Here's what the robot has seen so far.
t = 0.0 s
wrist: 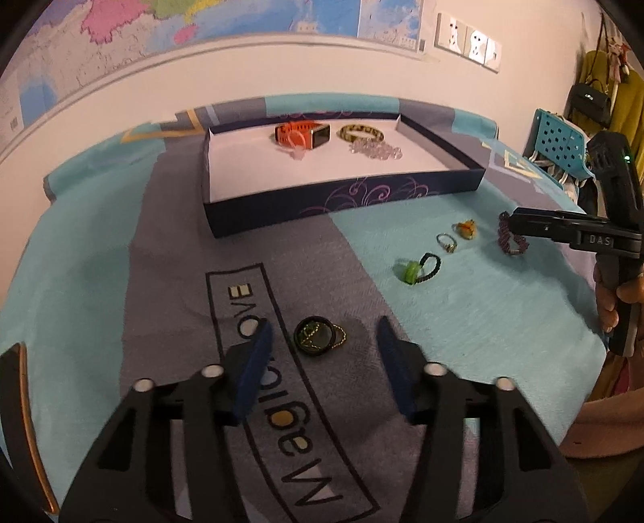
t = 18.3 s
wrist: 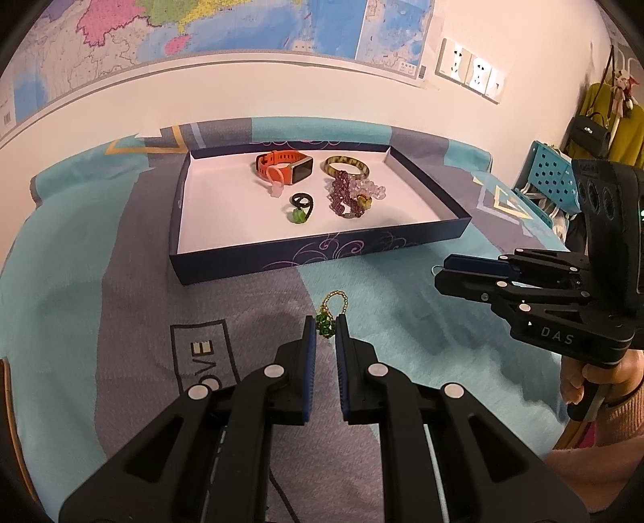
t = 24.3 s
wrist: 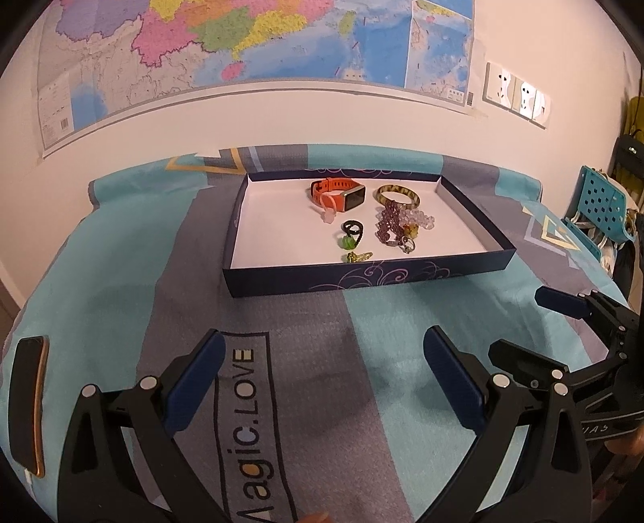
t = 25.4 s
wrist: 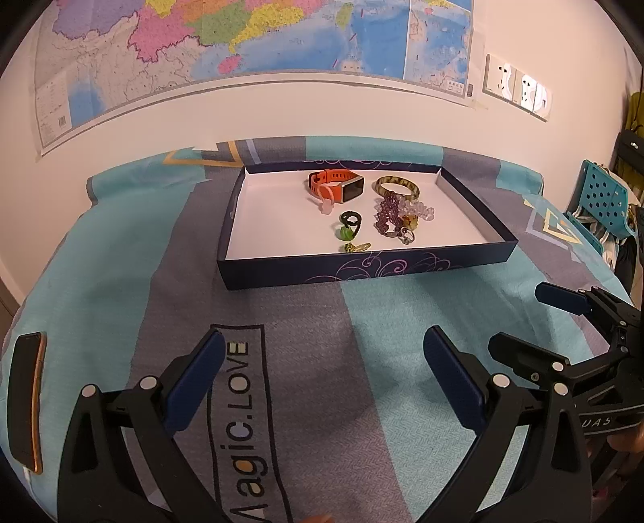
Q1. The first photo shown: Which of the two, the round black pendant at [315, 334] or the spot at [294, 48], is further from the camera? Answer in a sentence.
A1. That's the spot at [294, 48].

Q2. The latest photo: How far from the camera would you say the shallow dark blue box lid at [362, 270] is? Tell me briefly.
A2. 19.6 centimetres.

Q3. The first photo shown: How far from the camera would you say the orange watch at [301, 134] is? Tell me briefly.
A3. Somewhere near 25.6 centimetres.

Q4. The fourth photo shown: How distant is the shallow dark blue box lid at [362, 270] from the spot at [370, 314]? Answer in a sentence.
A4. My estimate is 3.6 centimetres.

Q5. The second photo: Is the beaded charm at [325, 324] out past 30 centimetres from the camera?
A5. no

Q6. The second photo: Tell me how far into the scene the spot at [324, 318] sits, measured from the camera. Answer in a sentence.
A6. That's 13.2 centimetres.

